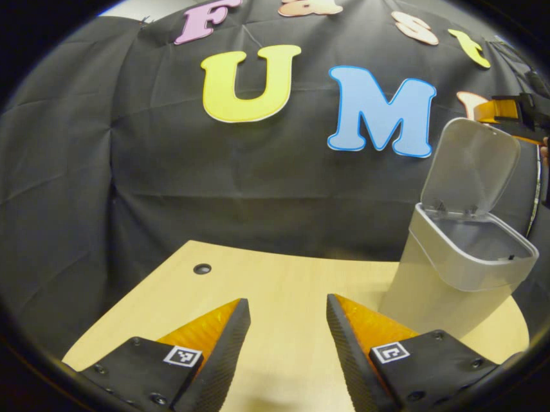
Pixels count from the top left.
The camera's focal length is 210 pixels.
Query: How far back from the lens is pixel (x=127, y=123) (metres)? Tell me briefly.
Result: Pixel (x=127, y=123) lies at roughly 0.650 metres from the camera.
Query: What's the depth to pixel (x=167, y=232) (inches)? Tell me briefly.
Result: Pixel (x=167, y=232) sits 31.1 inches from the camera.
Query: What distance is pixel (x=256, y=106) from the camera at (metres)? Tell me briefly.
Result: In this image, the depth of pixel (x=256, y=106) is roughly 0.584 metres.
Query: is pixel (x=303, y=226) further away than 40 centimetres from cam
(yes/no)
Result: Yes.
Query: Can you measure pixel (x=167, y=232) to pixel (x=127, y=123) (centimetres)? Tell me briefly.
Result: A straight line from pixel (x=167, y=232) to pixel (x=127, y=123) would be 57.3 centimetres long.
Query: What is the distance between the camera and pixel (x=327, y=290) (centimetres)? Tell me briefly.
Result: The depth of pixel (x=327, y=290) is 46.6 centimetres.
